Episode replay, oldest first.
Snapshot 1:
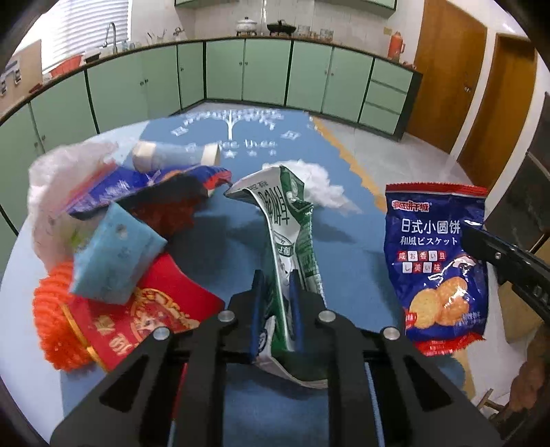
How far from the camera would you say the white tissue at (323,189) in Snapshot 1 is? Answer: The depth is 17.0 centimeters.
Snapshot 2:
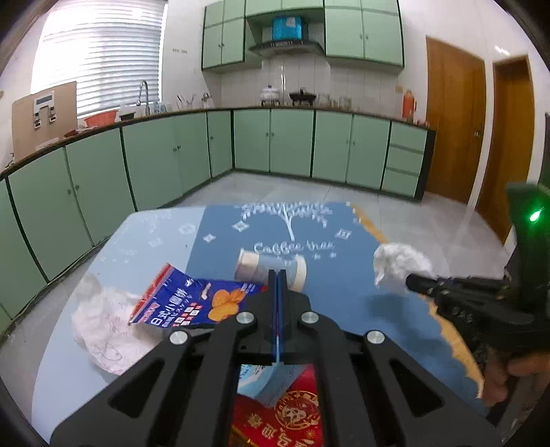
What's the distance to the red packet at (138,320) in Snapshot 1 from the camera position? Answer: The red packet at (138,320) in Snapshot 1 sits about 8.7 centimeters away.
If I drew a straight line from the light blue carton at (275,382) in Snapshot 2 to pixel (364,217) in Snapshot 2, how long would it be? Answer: Estimated: 42.7 centimeters.
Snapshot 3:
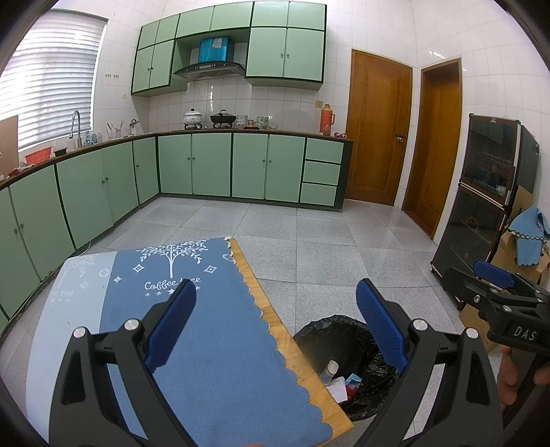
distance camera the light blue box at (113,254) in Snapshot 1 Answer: Roughly 7.0 centimeters from the viewpoint.
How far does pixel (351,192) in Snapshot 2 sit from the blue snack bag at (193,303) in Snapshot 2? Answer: The distance is about 197.2 centimeters.
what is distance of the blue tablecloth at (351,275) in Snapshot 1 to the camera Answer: 16.0 centimeters, roughly.
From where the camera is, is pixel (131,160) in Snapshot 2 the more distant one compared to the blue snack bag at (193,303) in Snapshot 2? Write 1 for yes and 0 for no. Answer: 1
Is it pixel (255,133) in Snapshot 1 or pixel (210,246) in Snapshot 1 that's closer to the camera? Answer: Pretty sure it's pixel (210,246) in Snapshot 1.
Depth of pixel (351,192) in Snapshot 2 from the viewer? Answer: 194.1 centimeters, roughly.
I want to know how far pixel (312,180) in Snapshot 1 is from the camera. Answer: Approximately 17.4 centimeters.
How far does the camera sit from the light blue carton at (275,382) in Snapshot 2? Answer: About 9.9 centimeters.
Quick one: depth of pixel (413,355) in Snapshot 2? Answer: It's about 16.5 centimeters away.
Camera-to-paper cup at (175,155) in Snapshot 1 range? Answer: 15.5 centimeters or so.
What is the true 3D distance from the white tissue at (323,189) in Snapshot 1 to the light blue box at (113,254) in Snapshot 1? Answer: Around 15.3 centimeters.
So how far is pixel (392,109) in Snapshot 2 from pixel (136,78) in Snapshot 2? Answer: About 273.6 centimeters, straight-line.
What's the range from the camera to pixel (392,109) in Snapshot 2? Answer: 188.5 centimeters, roughly.
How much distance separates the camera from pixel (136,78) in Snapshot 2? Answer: It's roughly 131.2 centimeters from the lens.
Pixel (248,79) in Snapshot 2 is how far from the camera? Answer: 232.3 centimeters or so.
